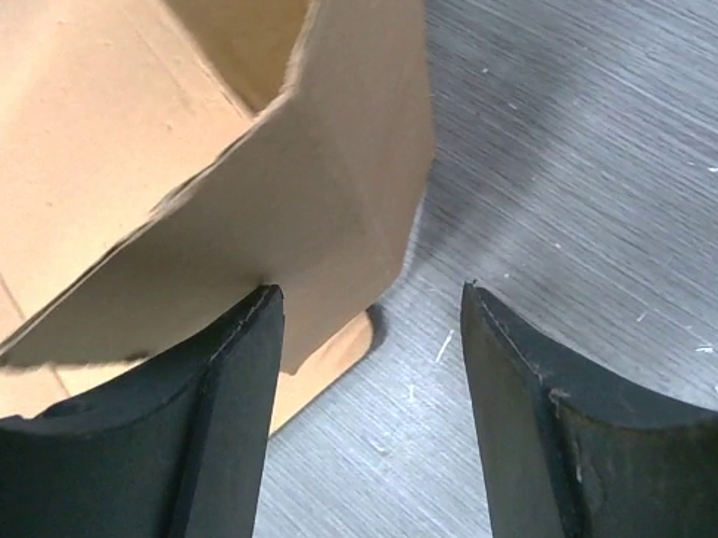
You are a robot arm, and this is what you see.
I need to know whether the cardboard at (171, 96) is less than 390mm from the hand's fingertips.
Yes.

